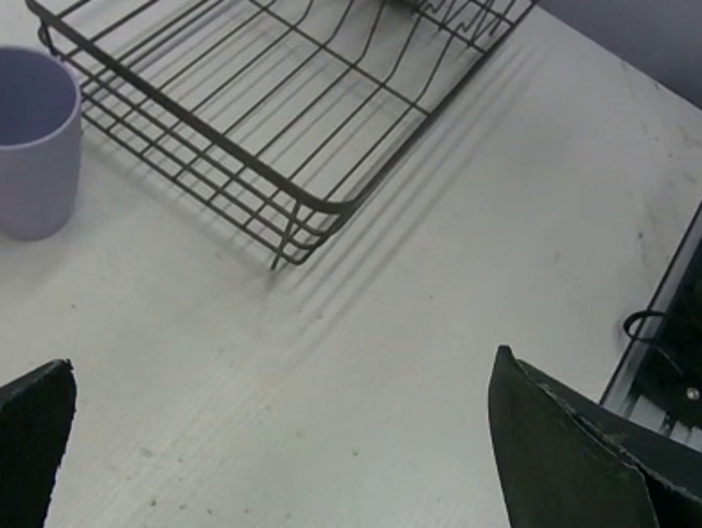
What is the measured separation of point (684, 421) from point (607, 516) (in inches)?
17.73

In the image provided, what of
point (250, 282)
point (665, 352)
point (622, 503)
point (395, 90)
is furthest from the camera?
point (395, 90)

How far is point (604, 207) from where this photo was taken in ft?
1.96

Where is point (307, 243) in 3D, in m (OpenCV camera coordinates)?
(-0.031, -0.015, 0.501)

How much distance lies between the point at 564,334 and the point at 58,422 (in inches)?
17.31

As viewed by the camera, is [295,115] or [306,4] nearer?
[295,115]

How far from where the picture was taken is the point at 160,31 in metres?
0.57

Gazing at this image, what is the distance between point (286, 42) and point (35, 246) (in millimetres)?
281

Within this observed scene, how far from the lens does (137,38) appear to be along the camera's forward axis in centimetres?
56.2

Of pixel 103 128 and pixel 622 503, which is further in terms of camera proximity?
pixel 103 128

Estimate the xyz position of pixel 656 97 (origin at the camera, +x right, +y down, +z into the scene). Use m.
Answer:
(0.298, -0.162, 0.701)

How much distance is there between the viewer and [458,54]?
65.2cm

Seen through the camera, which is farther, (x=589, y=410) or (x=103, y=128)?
(x=103, y=128)

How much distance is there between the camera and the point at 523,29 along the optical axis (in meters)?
0.70

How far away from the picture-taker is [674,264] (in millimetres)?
582

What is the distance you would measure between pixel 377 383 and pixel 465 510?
9.5 centimetres

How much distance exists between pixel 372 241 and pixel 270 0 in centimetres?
25.9

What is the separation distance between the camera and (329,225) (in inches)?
20.22

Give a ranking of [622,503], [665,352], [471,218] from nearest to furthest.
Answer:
[622,503]
[665,352]
[471,218]

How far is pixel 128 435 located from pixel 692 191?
1.716 feet

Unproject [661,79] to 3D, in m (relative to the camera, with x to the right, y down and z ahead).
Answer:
(0.331, -0.196, 0.765)

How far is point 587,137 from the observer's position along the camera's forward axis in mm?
643

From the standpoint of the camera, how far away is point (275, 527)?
1.279 feet
